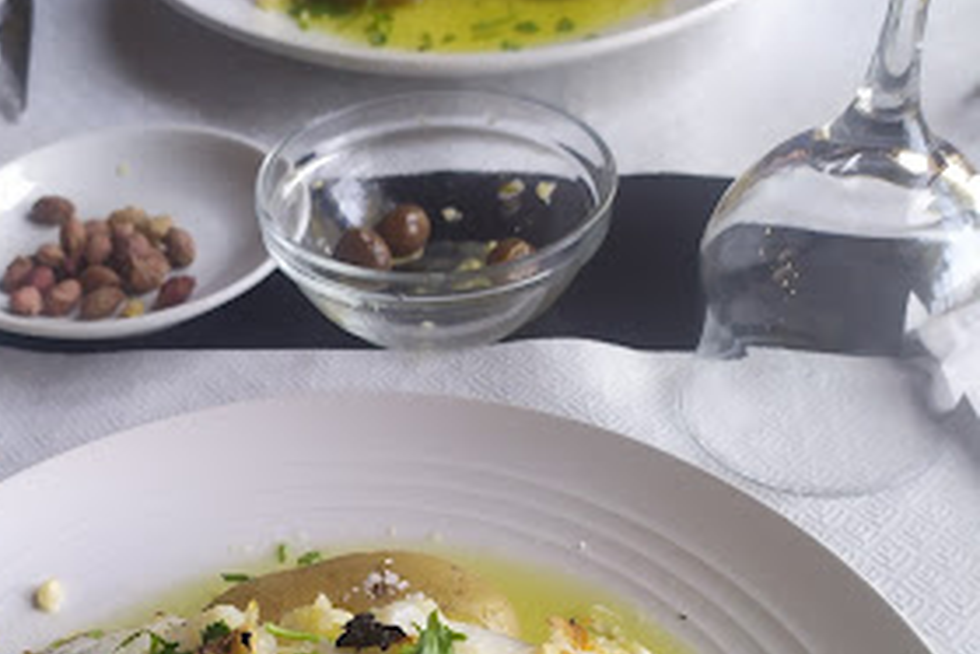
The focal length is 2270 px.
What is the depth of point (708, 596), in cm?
56.2
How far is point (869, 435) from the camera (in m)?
0.628
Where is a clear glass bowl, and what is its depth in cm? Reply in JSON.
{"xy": [460, 201], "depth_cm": 70.1}
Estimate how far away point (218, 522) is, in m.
0.601
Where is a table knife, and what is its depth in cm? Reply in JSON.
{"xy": [15, 12], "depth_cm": 84.8}
